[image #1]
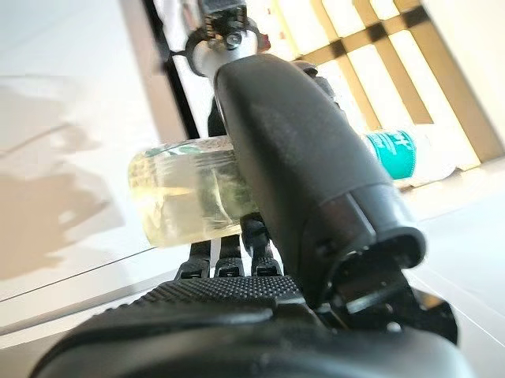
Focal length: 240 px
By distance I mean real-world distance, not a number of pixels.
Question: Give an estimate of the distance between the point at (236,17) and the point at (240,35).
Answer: approximately 12 millimeters

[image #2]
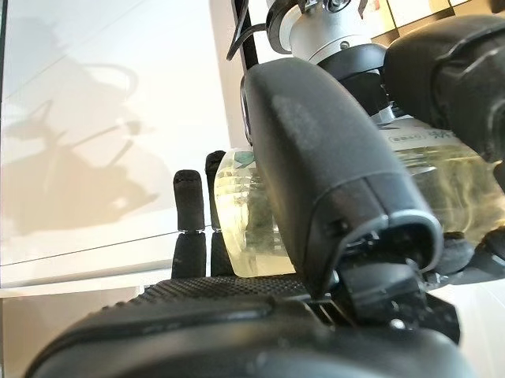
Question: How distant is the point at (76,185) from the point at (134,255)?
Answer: approximately 221 millimeters

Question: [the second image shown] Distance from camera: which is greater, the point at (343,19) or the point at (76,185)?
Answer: the point at (76,185)

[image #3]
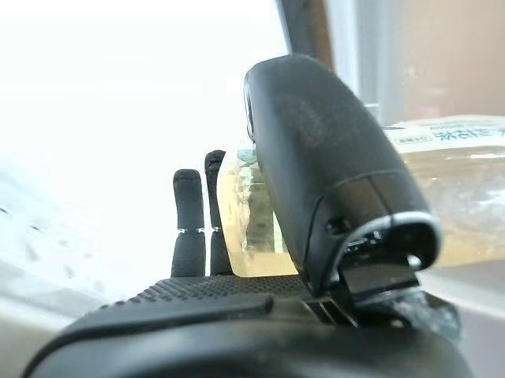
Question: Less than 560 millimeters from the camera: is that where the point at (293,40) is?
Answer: yes

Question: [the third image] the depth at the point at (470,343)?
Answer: approximately 442 millimeters

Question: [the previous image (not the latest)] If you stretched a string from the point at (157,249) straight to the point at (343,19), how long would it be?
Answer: approximately 386 millimeters

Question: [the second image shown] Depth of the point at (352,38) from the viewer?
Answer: approximately 152 millimeters

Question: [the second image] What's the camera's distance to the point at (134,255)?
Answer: approximately 420 millimeters

